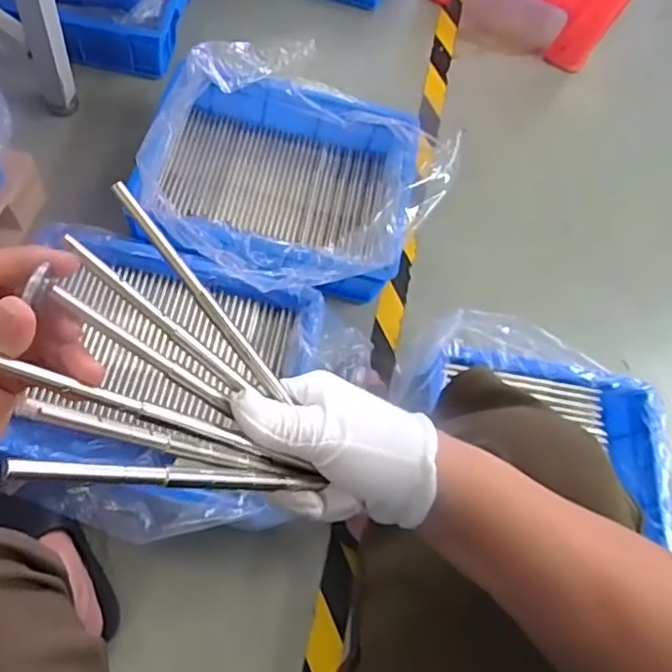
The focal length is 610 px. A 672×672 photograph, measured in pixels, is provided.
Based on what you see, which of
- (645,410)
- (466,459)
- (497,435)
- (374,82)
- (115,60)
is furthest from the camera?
(374,82)

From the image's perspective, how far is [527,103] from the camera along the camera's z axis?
1.319m

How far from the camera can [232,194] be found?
99.3 cm

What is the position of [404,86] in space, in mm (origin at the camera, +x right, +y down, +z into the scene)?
(129, -499, 1203)

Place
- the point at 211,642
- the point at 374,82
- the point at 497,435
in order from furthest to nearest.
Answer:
the point at 374,82 > the point at 211,642 > the point at 497,435

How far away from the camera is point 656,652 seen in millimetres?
350

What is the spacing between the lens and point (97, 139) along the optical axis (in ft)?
3.240

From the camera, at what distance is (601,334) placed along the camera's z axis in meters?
1.056

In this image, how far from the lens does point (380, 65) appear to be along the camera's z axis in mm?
1234

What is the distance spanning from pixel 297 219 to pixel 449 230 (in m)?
0.286

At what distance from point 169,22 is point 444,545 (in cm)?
99.9

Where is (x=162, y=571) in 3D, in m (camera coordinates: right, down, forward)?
(-0.235, 0.307, 0.822)

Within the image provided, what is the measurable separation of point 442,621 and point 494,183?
798 millimetres

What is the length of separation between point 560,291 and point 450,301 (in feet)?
0.568

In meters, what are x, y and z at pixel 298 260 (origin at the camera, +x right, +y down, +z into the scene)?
(-0.057, -0.111, 0.855)

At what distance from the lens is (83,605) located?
65.7cm

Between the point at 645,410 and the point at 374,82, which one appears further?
the point at 374,82

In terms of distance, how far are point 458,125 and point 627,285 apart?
398 millimetres

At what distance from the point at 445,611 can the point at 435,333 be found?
1.466 feet

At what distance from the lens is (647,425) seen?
900mm

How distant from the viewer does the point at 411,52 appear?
49.07 inches

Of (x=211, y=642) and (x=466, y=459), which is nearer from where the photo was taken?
(x=466, y=459)

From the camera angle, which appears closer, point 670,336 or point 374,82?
point 670,336
